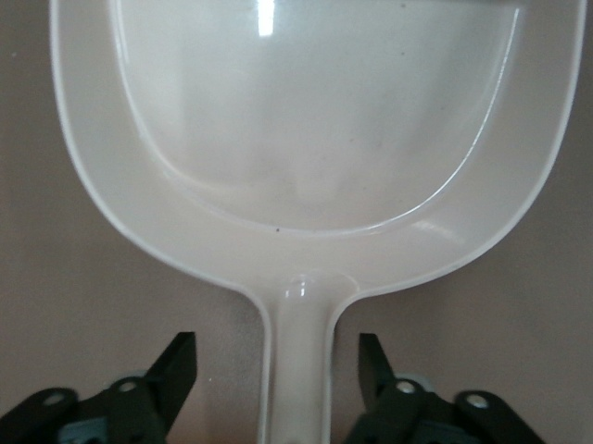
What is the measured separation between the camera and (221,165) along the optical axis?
0.679 feet

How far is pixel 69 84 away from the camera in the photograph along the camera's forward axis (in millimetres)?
168

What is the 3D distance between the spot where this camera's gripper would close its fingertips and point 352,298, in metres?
0.049

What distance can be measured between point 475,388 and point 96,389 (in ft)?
0.795

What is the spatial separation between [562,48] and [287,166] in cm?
15.3

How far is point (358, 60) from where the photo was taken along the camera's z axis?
0.197 meters

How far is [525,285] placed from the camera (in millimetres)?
214

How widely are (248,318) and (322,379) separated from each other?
66mm

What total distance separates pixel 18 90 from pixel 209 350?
188mm

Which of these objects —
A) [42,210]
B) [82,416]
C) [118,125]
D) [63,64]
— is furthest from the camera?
[42,210]

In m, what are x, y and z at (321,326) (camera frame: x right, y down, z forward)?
(0.011, 0.050, 0.181)

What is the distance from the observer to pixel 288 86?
20.0 cm

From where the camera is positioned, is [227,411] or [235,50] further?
[227,411]

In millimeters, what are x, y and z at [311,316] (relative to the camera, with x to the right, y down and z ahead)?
(6, 46, 181)

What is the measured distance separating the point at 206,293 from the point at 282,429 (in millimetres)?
91

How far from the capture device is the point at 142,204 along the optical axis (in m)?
0.185

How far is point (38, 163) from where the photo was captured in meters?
0.208

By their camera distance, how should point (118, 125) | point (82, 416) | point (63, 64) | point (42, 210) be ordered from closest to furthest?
point (82, 416) → point (63, 64) → point (118, 125) → point (42, 210)

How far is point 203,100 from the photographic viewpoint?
201mm

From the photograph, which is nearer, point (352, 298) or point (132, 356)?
point (352, 298)

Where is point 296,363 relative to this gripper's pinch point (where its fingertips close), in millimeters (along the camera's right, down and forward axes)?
(9, 4, 8)

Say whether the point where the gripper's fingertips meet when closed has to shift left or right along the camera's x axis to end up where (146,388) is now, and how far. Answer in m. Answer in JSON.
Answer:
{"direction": "left", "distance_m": 0.038}

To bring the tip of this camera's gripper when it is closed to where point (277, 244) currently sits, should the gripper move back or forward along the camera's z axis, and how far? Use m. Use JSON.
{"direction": "forward", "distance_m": 0.037}

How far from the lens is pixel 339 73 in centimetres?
19.9

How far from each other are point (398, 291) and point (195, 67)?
0.573ft

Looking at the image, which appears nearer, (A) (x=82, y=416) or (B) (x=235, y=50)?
(A) (x=82, y=416)

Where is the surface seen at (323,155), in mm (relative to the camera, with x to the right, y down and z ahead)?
(14, -40, 206)
